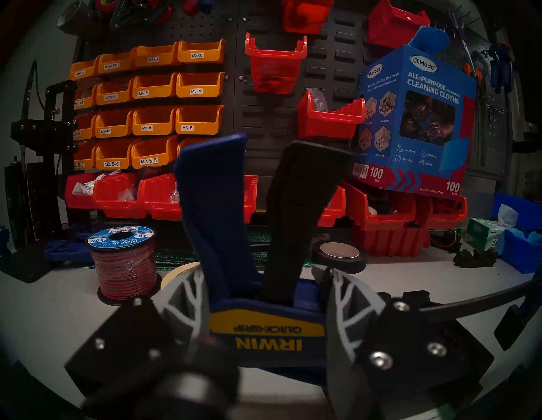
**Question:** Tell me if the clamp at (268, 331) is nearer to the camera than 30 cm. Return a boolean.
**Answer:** true

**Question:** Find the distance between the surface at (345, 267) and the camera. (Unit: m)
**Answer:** 0.372

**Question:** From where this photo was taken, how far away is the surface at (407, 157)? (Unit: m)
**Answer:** 0.314

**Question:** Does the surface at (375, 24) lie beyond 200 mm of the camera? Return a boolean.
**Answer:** true

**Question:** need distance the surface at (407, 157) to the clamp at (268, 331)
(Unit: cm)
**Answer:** 34.1

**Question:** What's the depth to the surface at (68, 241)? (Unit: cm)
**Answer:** 33.1

